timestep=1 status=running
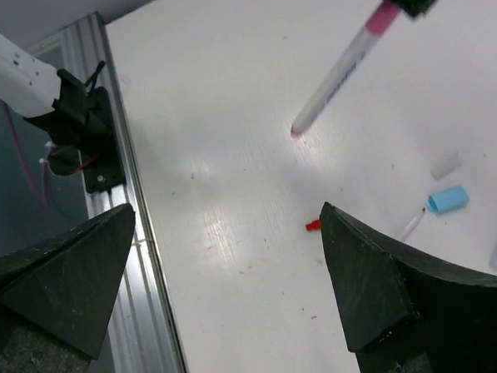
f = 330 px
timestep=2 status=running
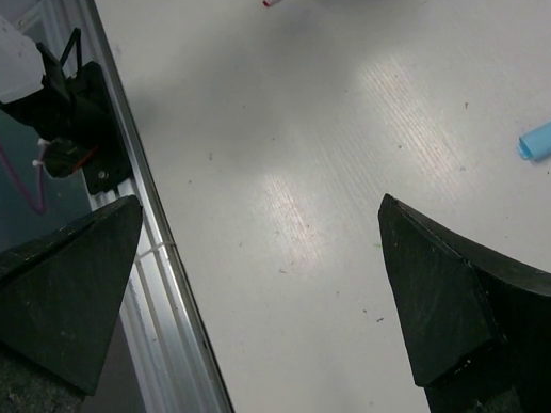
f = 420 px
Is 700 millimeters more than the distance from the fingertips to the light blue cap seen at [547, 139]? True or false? True.
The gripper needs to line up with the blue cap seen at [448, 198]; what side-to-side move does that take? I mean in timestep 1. Right by 267 millimeters.
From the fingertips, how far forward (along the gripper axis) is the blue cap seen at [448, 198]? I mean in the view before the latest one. 153 millimeters.
